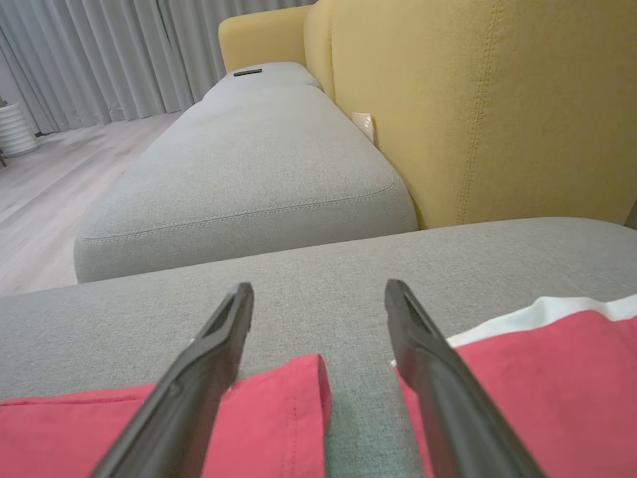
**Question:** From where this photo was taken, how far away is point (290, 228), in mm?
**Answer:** 491 mm.

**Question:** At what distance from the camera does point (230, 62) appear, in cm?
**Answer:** 249.8 cm.

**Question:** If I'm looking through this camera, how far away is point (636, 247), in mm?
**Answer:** 291 mm.

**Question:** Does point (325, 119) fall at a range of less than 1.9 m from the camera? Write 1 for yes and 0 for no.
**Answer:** 1

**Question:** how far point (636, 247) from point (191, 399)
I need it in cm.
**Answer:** 39.0 cm.

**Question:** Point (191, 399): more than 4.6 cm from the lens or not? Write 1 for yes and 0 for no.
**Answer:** 1

